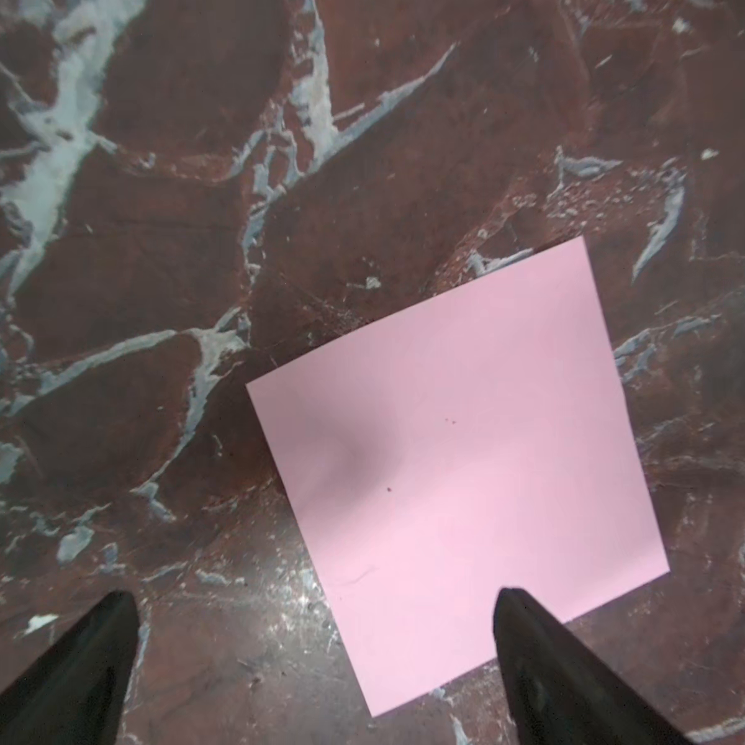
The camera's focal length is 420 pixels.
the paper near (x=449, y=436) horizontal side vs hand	Right
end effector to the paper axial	54 millimetres
